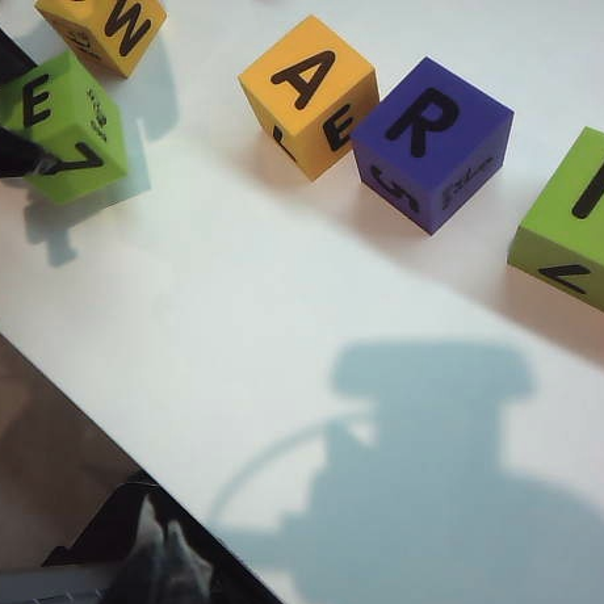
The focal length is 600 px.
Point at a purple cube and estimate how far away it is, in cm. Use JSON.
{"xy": [431, 143], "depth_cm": 27.0}
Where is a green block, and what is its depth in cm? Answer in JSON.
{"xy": [55, 105], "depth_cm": 31.2}
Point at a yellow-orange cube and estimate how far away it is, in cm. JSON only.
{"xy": [311, 86], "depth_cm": 29.7}
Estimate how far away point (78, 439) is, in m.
1.34
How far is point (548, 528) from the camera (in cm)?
26.3
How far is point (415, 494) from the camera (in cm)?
28.4
